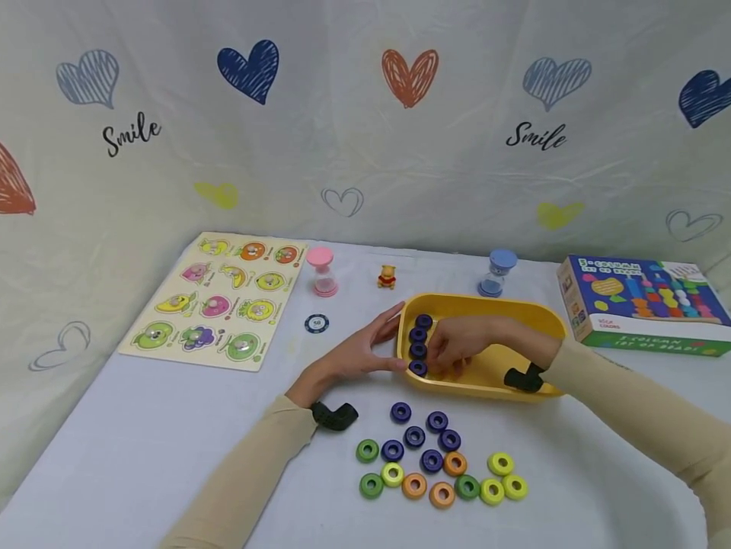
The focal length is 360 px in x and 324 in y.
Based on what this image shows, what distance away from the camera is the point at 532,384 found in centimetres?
41.5

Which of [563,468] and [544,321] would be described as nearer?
[563,468]

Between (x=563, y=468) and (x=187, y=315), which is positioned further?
(x=187, y=315)

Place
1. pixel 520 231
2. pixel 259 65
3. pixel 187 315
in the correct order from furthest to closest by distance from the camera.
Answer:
pixel 520 231
pixel 187 315
pixel 259 65

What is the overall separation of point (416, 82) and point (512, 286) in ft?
1.336

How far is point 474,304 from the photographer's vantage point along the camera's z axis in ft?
1.876

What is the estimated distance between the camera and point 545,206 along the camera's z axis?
0.617 meters

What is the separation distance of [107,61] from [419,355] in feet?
1.916

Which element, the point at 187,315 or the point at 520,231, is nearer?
the point at 187,315

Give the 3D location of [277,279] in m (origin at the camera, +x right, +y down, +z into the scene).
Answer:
(-0.159, 0.010, 0.660)

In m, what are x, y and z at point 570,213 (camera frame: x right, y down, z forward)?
(0.366, -0.121, 0.619)

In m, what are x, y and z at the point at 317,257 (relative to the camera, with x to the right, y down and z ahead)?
(-0.076, -0.030, 0.576)

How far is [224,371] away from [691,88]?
0.763 metres

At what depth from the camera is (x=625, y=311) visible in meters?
0.534

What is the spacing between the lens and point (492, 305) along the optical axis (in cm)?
56.5

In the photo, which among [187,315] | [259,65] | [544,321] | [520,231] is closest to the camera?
[259,65]

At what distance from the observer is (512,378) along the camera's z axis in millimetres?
439

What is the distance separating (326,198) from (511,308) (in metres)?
0.387

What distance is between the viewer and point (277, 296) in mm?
637

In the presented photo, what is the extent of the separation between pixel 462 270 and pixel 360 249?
8.11 inches

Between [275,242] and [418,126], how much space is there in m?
0.369

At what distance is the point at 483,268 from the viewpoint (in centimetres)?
67.0

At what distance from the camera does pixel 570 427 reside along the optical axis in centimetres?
46.1
